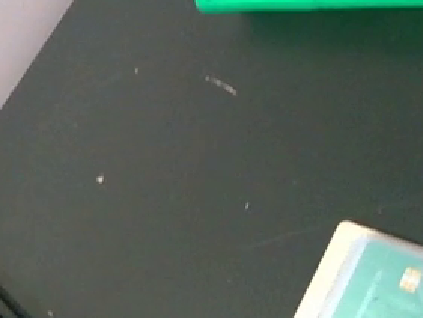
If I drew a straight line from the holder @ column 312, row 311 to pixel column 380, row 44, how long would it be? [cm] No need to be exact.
About 18 cm.
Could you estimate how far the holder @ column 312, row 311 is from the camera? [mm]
About 324 mm.
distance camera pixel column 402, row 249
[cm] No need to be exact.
About 31 cm.
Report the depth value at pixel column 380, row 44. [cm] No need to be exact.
About 39 cm.
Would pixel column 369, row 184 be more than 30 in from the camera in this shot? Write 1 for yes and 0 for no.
0
